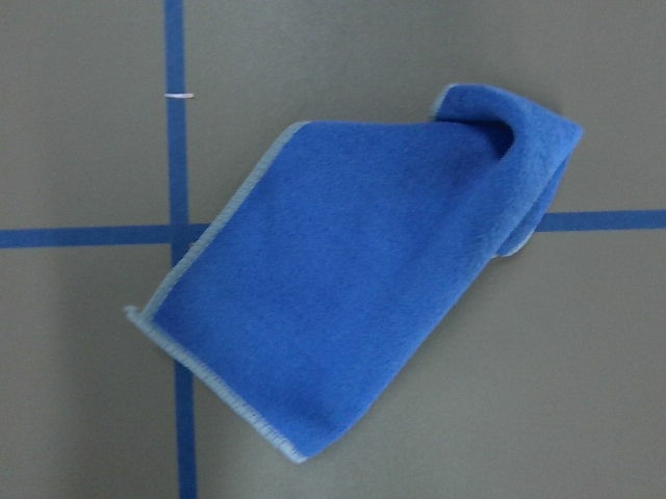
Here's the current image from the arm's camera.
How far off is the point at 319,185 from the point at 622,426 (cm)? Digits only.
21.4
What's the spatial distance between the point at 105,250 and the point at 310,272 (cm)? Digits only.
11.2
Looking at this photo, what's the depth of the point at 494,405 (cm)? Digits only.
26.6
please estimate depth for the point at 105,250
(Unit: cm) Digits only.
26.1
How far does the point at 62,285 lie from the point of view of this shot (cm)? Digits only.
26.2
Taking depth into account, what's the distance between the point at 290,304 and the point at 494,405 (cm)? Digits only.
12.6
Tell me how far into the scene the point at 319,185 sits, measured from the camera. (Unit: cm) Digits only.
25.1
